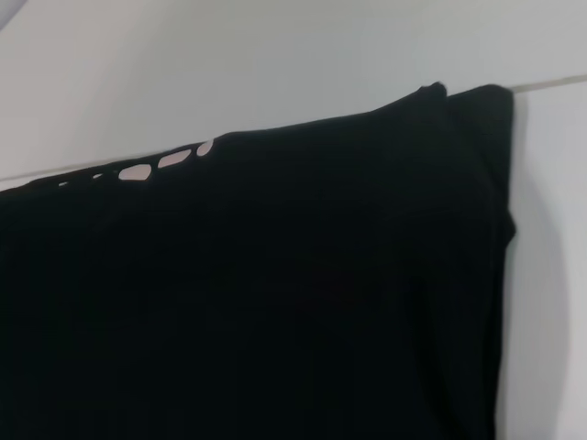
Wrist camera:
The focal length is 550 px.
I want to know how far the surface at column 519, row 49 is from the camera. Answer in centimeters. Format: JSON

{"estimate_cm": 33.0}

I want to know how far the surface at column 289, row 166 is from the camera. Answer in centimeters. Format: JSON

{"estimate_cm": 31.5}

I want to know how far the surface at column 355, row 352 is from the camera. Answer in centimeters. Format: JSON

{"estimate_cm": 24.2}

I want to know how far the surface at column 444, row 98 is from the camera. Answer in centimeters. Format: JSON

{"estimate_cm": 30.7}

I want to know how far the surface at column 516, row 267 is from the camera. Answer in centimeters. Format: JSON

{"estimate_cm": 24.2}

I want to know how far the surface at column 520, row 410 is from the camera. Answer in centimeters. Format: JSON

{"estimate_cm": 20.5}

